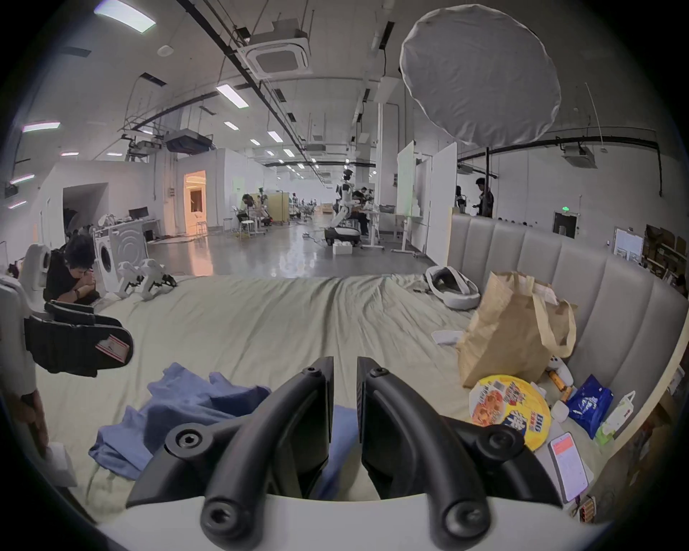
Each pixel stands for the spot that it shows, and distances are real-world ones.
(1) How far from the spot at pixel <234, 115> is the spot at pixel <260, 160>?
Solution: 2.02 m
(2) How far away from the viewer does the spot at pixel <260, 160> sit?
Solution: 6.32 m
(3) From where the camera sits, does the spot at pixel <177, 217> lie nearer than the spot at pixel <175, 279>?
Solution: No
